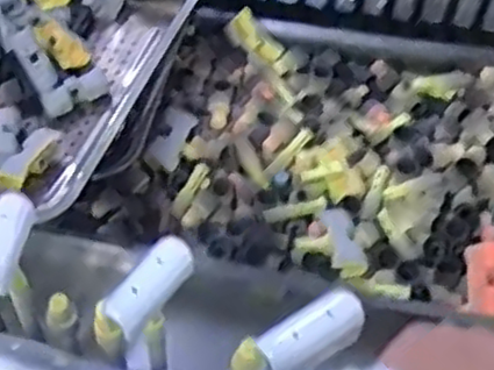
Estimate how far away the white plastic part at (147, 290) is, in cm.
56.5
